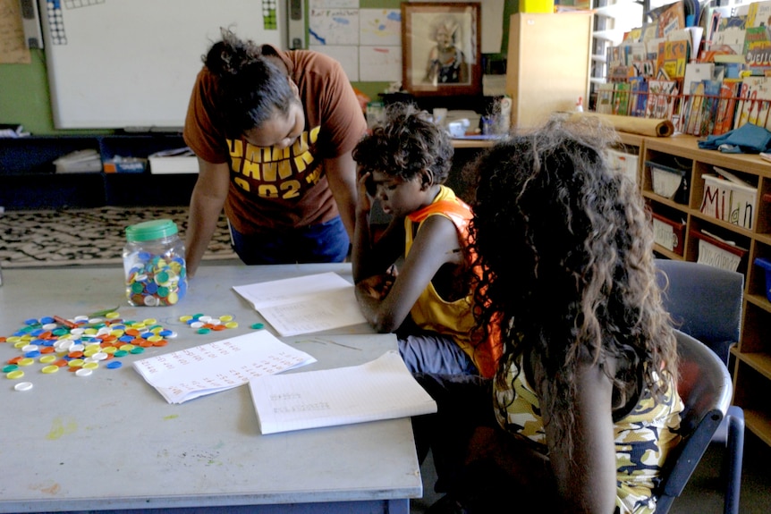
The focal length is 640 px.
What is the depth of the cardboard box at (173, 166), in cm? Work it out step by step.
Opposite edges: (149, 165), (198, 165)
Real size ≈ 34.7 cm
Apparent size = 198 - 149 = 49 px
Depth = focal length × real size / apparent size = 640 × 34.7 / 49 = 453.2 cm
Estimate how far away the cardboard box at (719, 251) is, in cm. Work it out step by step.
Opposite edges: (690, 231), (745, 270)
Real size ≈ 21.6 cm
Apparent size = √((745 - 690)² + (270 - 231)²) = 67 px
Depth = focal length × real size / apparent size = 640 × 21.6 / 67 = 206.3 cm
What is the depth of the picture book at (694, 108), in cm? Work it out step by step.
Opposite edges: (695, 82), (694, 135)
Real size ≈ 21.1 cm
Apparent size = √((695 - 694)² + (135 - 82)²) = 53 px
Depth = focal length × real size / apparent size = 640 × 21.1 / 53 = 254.8 cm
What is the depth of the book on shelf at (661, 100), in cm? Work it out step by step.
Opposite edges: (661, 80), (661, 119)
Real size ≈ 17.0 cm
Apparent size = 119 - 80 = 39 px
Depth = focal length × real size / apparent size = 640 × 17.0 / 39 = 279.0 cm
